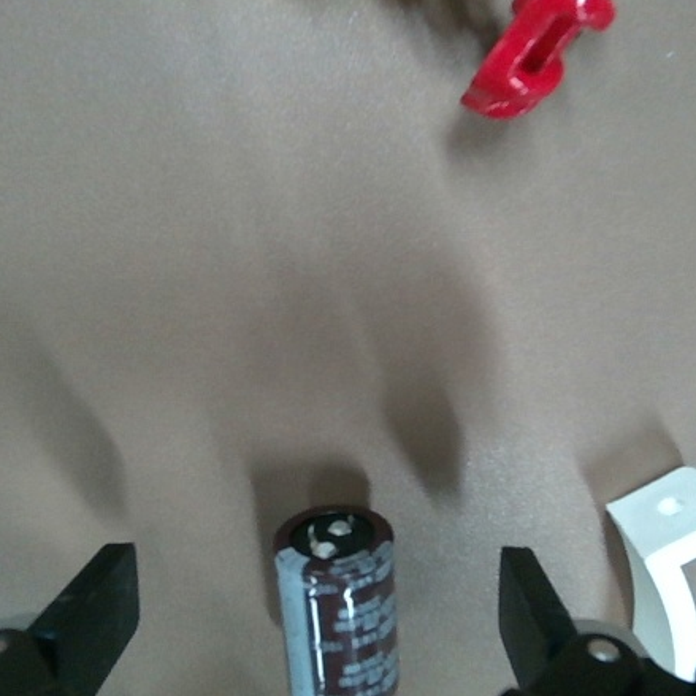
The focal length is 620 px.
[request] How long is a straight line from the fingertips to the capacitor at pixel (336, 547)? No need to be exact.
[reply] 1 in.
